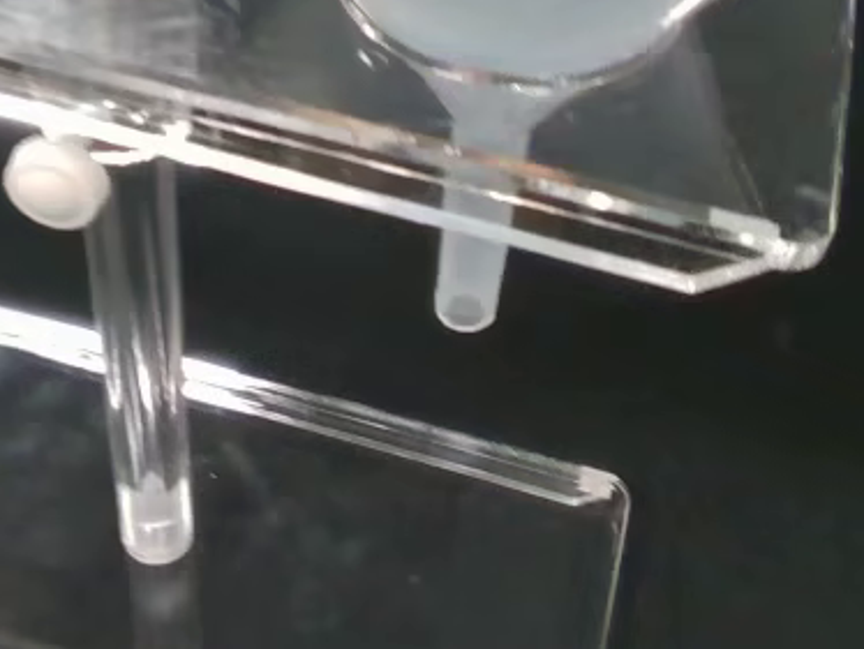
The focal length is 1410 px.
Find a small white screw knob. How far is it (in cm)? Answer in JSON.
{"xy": [58, 185], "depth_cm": 19.5}
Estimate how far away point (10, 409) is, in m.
0.345
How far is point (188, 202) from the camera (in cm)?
40.0
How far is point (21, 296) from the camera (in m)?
0.374
